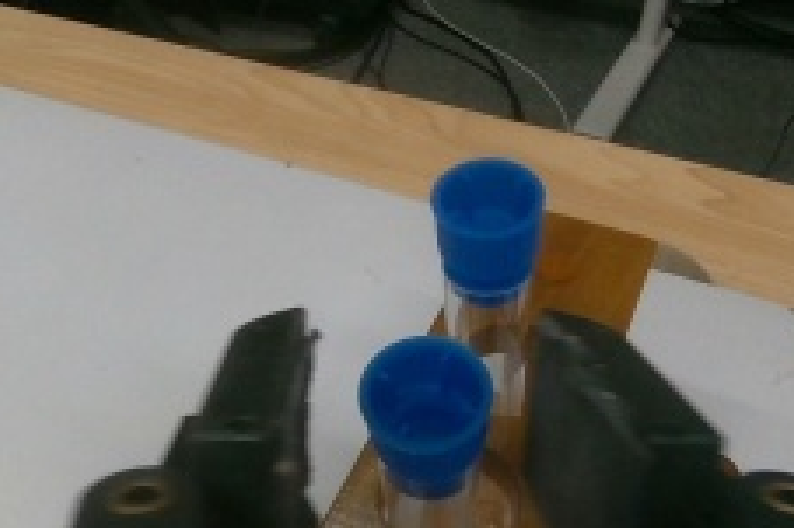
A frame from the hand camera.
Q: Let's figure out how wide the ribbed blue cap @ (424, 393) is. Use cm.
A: ~1.3 centimetres
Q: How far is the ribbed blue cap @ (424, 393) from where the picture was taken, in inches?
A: ~3.1 inches
